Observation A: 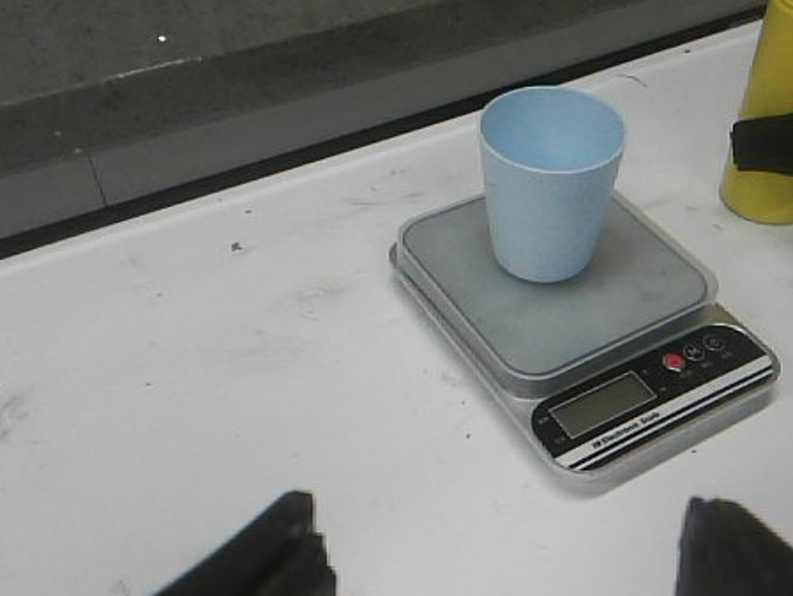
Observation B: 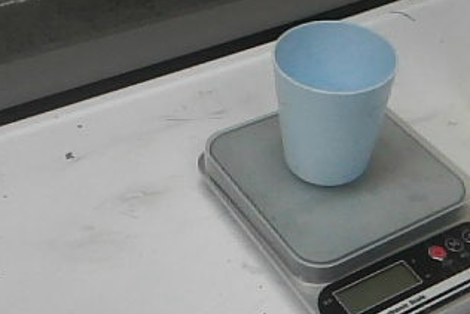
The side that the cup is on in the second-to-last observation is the right.
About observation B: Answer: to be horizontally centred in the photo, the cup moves left.
